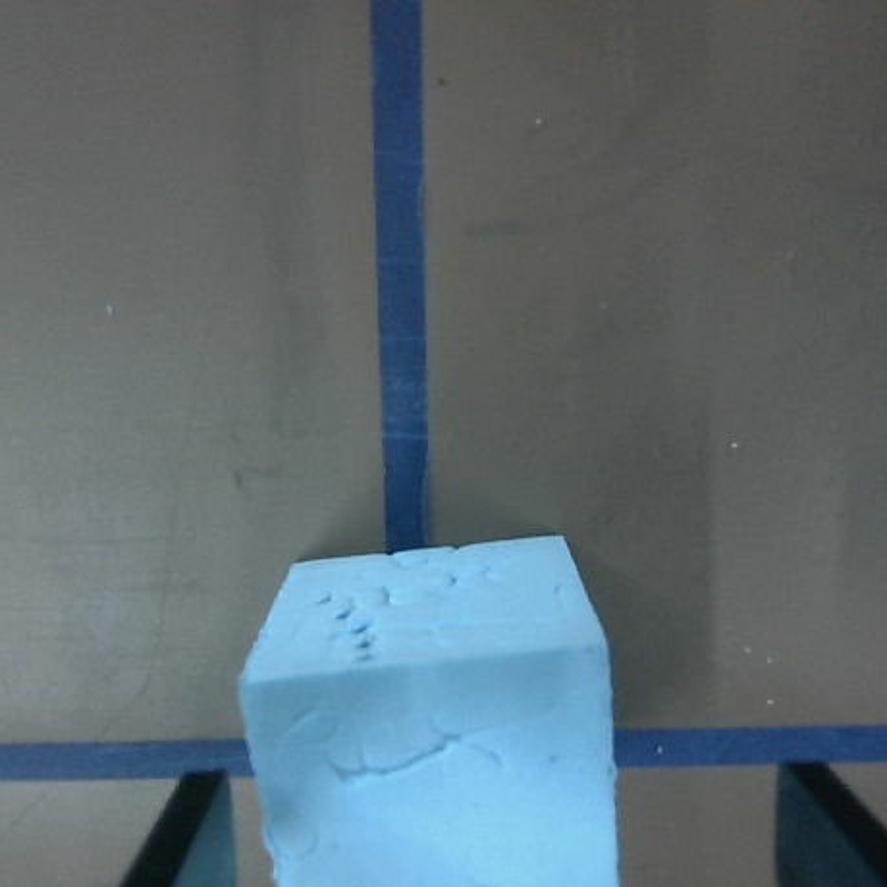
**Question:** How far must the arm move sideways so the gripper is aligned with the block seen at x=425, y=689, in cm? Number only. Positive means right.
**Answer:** -1.3

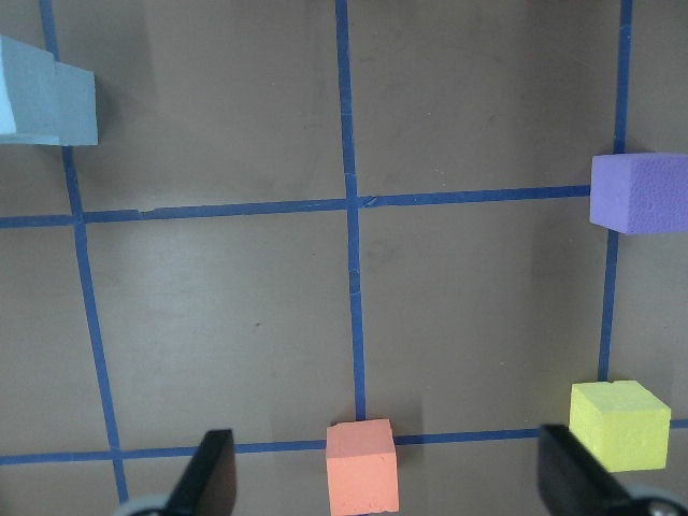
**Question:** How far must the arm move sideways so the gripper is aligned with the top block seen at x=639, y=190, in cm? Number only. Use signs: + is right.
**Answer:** 21.0

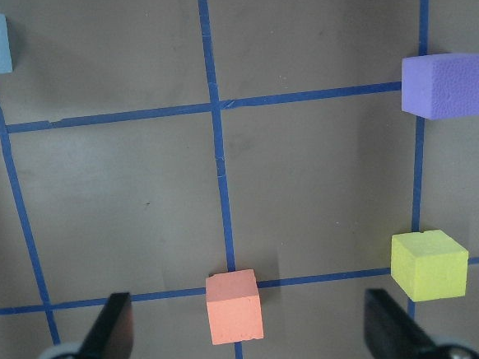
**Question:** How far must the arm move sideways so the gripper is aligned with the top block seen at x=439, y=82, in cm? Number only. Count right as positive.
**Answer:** 20.2

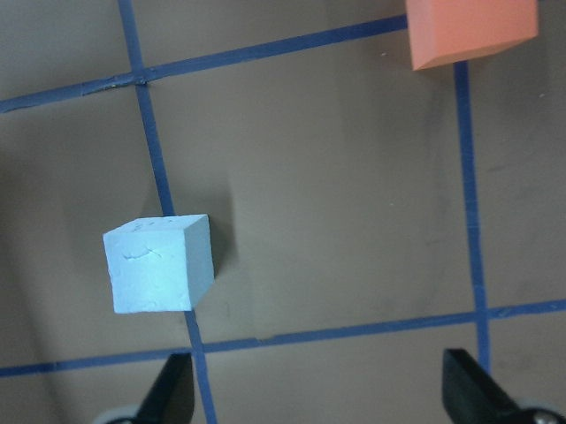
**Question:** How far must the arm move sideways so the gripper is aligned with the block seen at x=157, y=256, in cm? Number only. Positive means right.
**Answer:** -10.1

